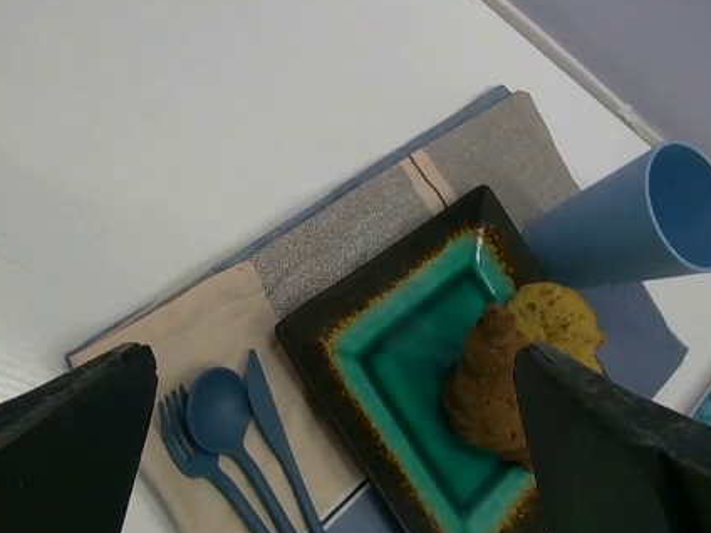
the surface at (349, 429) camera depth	361 mm
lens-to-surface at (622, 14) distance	581 mm
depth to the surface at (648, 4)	566 mm
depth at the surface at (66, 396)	108 mm
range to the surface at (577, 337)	416 mm
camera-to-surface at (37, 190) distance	332 mm
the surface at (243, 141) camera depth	404 mm
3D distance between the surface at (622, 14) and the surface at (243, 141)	383 mm
